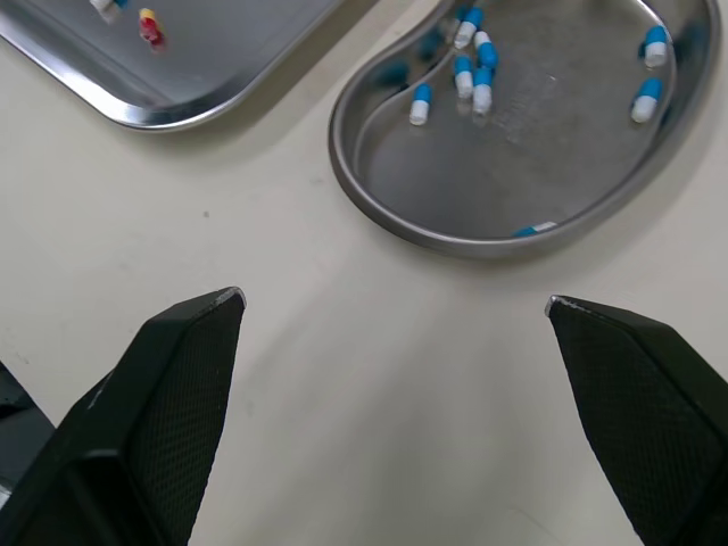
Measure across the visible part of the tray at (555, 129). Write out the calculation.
Physical size ≈ 12.8 cm
Edges: (330, 129), (685, 129)
Size in pixels = 685 - 330 = 355 px
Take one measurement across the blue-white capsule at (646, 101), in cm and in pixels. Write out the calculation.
Physical size ≈ 1.9 cm
Edges: (639, 122), (654, 79)
Size in pixels = √((654 - 639)² + (122 - 79)²) = 46 px
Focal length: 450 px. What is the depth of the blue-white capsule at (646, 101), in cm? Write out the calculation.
Distance = focal length · physical size / size in pixels = 450 · 1.9 / 46 = 18.6 cm
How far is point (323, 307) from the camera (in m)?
0.174
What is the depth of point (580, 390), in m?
0.089
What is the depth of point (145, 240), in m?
0.196
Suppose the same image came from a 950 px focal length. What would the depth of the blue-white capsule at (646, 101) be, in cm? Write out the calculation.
Distance = focal length · physical size / size in pixels = 950 · 1.9 / 46 = 39.2 cm
